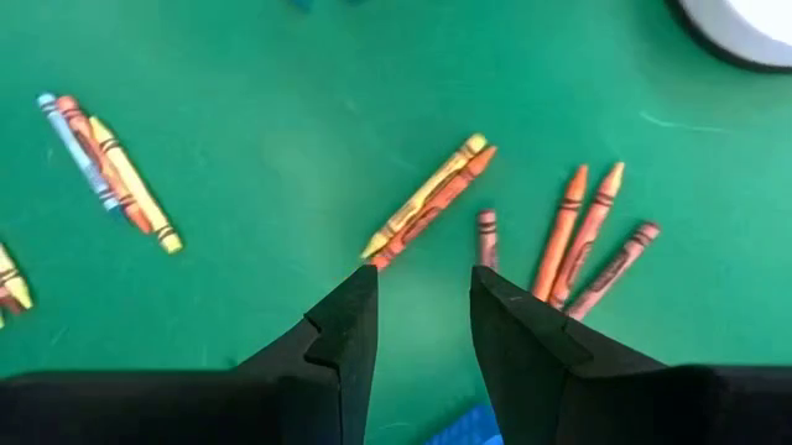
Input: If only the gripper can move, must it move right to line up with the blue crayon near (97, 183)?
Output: No
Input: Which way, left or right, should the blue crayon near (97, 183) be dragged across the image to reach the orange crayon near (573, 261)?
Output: Right
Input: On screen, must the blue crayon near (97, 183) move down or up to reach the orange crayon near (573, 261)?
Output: Down
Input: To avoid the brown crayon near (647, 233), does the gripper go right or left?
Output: Left
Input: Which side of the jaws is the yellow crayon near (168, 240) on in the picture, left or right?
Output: Left
